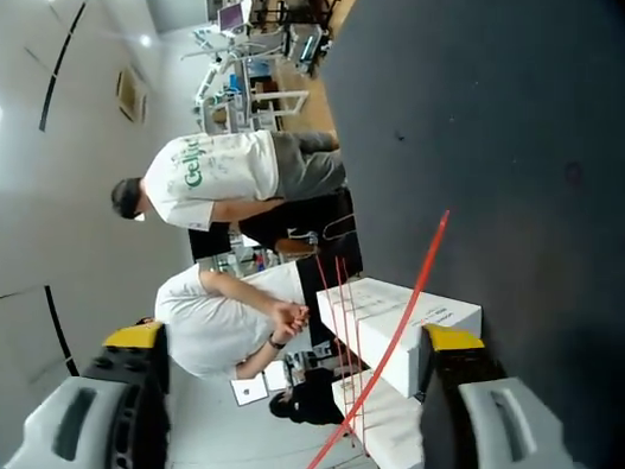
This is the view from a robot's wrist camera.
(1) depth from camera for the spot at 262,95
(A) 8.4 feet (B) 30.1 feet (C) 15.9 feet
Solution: A
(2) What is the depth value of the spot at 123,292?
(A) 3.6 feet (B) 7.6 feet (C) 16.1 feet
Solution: B
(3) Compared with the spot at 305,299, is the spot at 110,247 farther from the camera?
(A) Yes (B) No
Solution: A
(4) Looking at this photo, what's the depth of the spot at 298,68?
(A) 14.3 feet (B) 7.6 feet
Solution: B
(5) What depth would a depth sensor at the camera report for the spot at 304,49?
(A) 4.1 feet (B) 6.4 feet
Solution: B
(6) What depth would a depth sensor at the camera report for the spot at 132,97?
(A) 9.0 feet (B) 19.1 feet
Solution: A
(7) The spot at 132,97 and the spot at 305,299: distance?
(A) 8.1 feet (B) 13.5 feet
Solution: B
